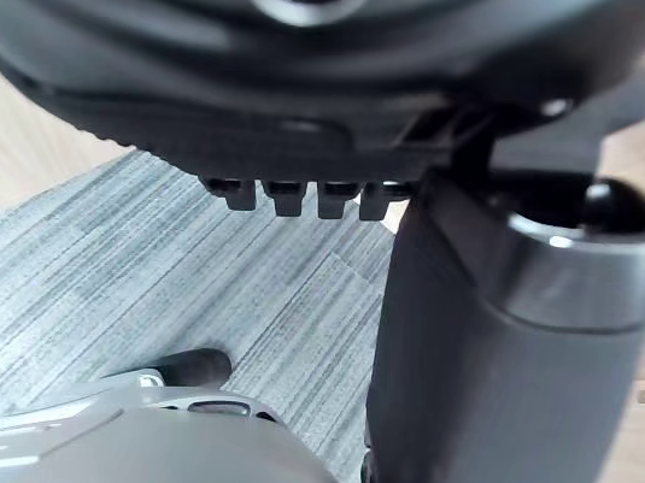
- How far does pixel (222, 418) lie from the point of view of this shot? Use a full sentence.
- In camera coordinates, pixel (222, 418) has a depth of 8.5 centimeters.
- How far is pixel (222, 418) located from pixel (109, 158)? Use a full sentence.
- The estimated distance from pixel (109, 158) to pixel (222, 418) is 56.4 centimeters.
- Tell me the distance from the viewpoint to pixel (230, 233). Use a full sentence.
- Pixel (230, 233) has a depth from the camera of 61.2 centimeters.
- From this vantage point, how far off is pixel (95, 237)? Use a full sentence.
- The distance from the camera to pixel (95, 237) is 55.7 centimeters.
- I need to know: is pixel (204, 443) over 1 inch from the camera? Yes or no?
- yes
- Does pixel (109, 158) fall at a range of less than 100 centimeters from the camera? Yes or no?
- yes
